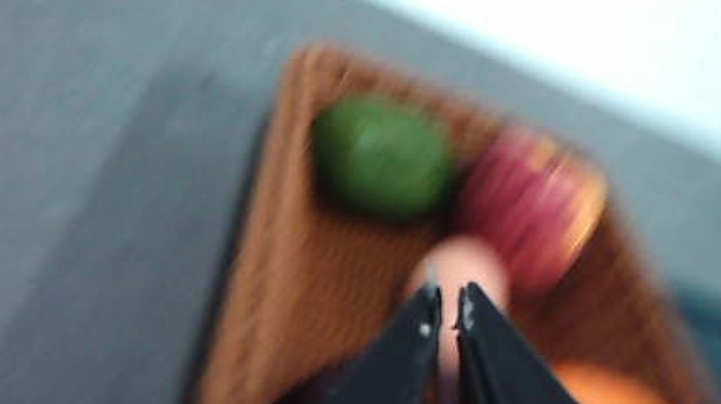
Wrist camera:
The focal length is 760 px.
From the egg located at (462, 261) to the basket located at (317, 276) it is 2.5 inches.
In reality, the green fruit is 2.7 inches wide.
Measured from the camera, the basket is 13.4 inches away.
